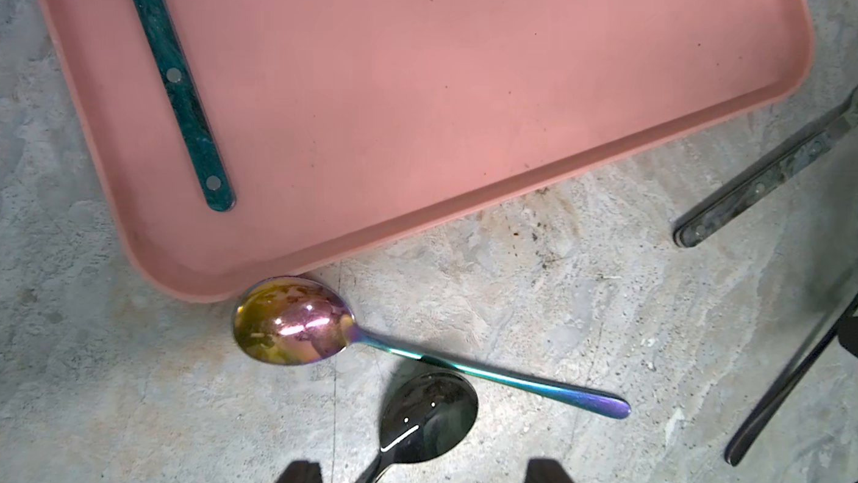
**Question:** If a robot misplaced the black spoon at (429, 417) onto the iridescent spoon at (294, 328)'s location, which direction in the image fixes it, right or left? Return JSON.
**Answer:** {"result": "right"}

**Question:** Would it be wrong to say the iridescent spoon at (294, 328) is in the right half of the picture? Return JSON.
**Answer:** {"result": "yes"}

